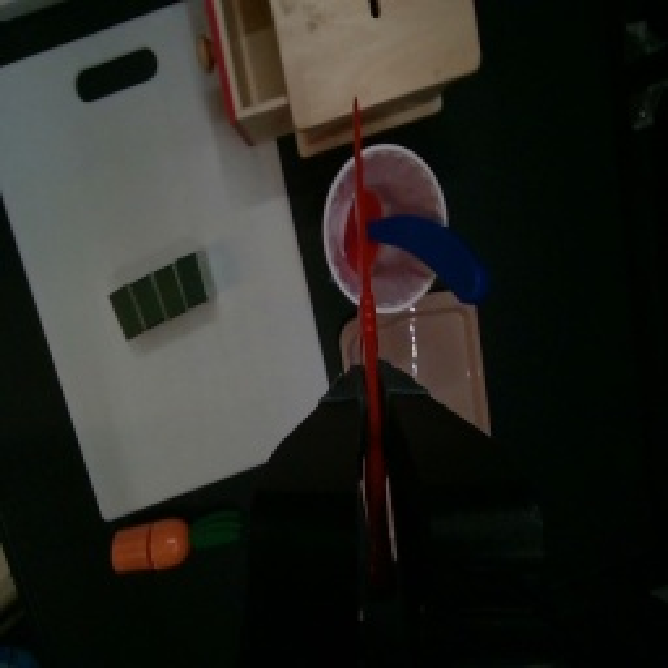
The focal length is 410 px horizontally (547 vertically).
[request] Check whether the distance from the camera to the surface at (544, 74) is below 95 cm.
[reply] yes
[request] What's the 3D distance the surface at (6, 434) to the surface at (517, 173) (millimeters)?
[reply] Looks like 592 mm.
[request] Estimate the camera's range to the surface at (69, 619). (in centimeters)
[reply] Around 46.6 cm.
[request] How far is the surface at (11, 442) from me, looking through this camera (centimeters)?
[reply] The camera is 43.2 cm from the surface at (11, 442).
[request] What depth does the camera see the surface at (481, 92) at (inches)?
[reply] The surface at (481, 92) sits about 17.0 in away.
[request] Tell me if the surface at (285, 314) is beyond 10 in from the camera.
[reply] yes
